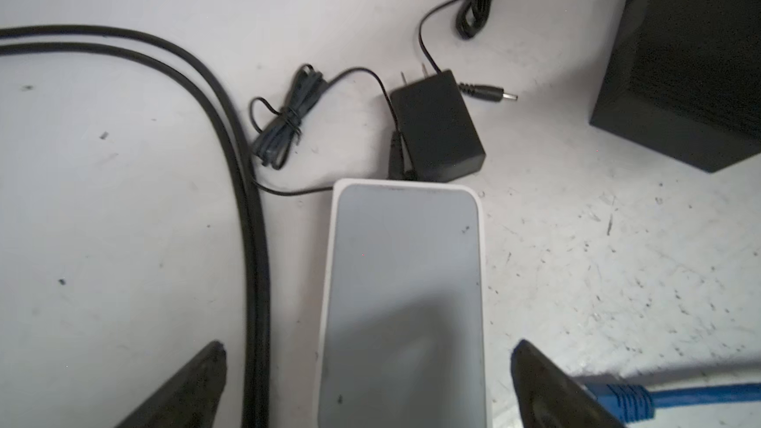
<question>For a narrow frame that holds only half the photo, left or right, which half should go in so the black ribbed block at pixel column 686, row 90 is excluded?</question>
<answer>left</answer>
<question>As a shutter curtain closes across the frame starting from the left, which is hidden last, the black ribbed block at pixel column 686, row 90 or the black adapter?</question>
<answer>the black ribbed block</answer>
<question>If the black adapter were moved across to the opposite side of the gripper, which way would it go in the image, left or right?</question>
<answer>left</answer>
